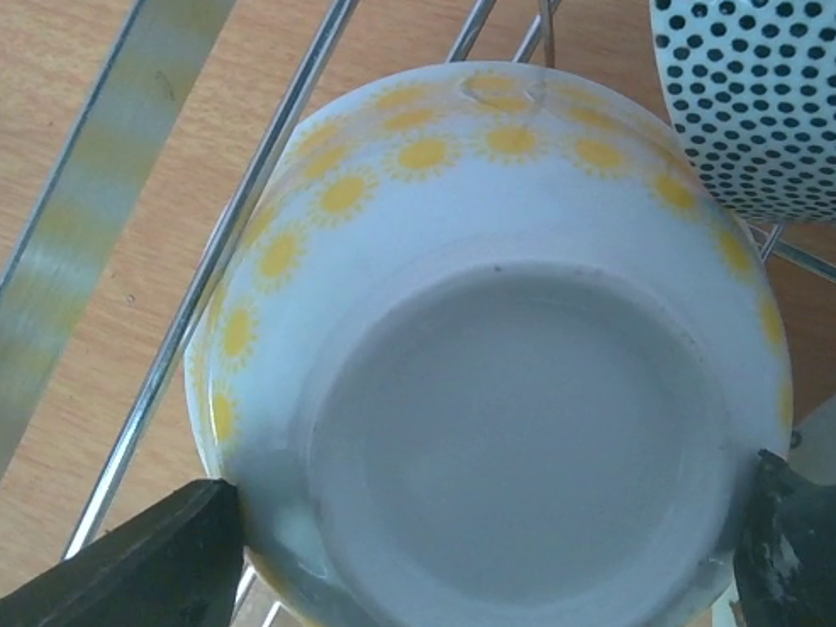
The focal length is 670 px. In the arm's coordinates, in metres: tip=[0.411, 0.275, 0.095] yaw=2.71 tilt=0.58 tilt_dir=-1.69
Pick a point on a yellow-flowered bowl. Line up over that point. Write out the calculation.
Yellow-flowered bowl: pixel (490, 370)
Where the gripper would land: (487, 517)
Offset right in the image ≈ 0.002 m
Offset up in the image ≈ 0.022 m
Image right, in the arm's axes = (cos(yaw), sin(yaw)) = (cos(2.71), sin(2.71)) = (-0.908, 0.418)
Image up, in the arm's axes = (-sin(yaw), cos(yaw)) = (-0.418, -0.908)
Move = offset right × image right + offset up × image up = 0.002 × (-0.908, 0.418) + 0.022 × (-0.418, -0.908) = (-0.011, -0.019) m
Target = tip + move = (0.411, 0.275) + (-0.011, -0.019) = (0.400, 0.256) m
Length of the move = √((-0.011)² + (-0.019)²) = 0.022 m
Already lined up (within 0.02 m)? 0.022 ≥ 0.02, so no
